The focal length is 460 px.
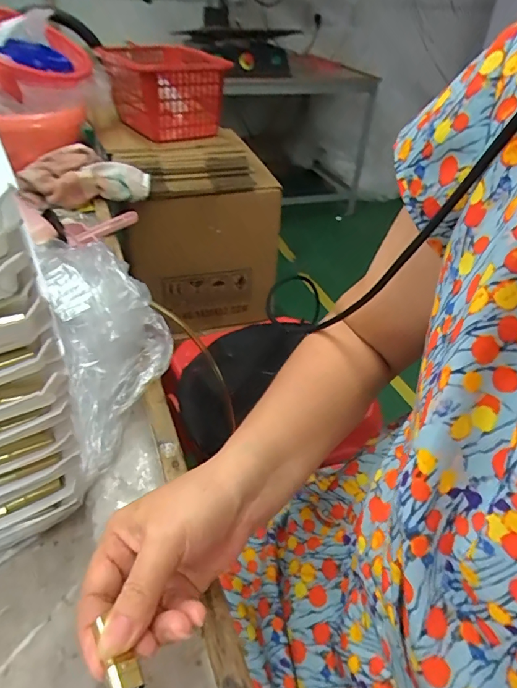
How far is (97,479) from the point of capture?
0.389 m

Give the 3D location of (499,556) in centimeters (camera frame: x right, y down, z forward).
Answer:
(9.8, 8.6, 18.8)

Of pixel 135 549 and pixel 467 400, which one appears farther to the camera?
pixel 135 549

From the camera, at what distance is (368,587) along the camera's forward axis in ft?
0.989

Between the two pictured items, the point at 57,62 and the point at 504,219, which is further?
the point at 57,62

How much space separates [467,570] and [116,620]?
0.553 ft

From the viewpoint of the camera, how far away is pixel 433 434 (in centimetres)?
21.3

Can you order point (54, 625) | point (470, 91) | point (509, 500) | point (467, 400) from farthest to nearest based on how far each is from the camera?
1. point (54, 625)
2. point (470, 91)
3. point (467, 400)
4. point (509, 500)

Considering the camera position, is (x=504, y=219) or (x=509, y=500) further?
(x=504, y=219)

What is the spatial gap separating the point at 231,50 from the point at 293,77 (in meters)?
0.450

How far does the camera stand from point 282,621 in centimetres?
36.1

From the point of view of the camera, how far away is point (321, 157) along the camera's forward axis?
101.94 inches

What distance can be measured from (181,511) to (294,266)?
195.6cm

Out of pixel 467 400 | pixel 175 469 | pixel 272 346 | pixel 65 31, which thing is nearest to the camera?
pixel 467 400

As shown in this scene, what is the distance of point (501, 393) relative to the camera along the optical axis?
208 mm

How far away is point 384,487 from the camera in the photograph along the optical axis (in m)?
0.331

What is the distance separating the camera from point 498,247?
0.212 metres

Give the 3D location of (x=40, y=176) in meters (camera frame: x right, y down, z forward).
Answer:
(-0.353, -0.271, 0.750)

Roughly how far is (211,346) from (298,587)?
1.370 ft

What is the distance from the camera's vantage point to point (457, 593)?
0.222m

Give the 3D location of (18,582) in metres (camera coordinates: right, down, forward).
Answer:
(-0.167, 0.166, 0.323)

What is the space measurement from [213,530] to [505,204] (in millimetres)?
228

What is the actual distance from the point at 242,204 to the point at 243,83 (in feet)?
3.653
